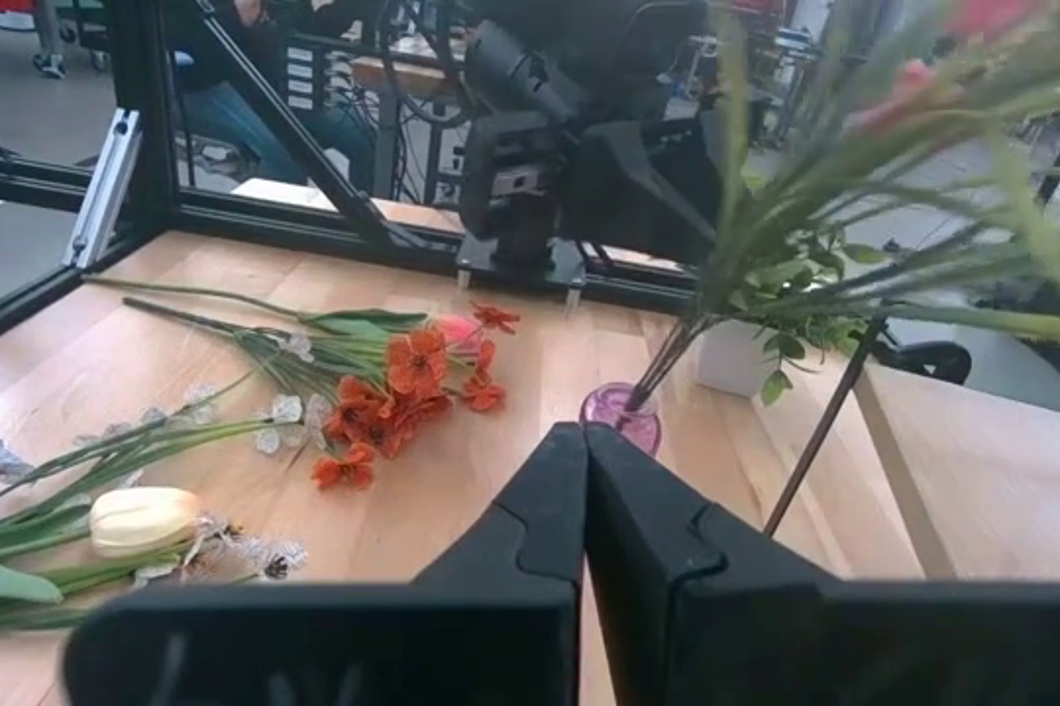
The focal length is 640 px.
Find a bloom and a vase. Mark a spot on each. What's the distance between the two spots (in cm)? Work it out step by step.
Bloom: at (334, 469), depth ≈ 36.1 cm
Vase: at (735, 365), depth ≈ 50.0 cm
Gap in the image plane ≈ 27.7 cm
Depth gap = 50.0 - 36.1 = 13.9 cm
Total distance = √(gap in the image plane² + depth gap²) = √(27.7² + 13.9²) = 31.0 cm
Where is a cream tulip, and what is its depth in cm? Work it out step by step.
Location: (146, 518)
Edges: (141, 486), (149, 549)
Size in the image = √((149 - 141)² + (549 - 486)²) = 64 px
True size ≈ 3.0 cm
Distance = focal length × true size / size in the image = 640 × 3.0 / 64 = 30.0 cm
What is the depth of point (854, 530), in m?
0.40
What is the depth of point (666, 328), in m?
0.61
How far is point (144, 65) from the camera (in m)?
0.54
